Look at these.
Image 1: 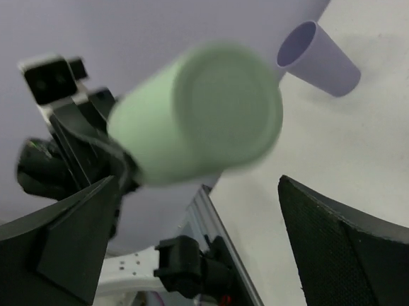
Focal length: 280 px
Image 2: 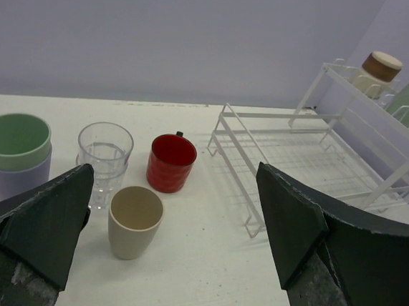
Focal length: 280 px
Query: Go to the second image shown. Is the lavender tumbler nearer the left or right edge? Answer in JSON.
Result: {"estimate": "left"}
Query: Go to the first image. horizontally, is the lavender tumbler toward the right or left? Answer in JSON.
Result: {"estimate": "right"}
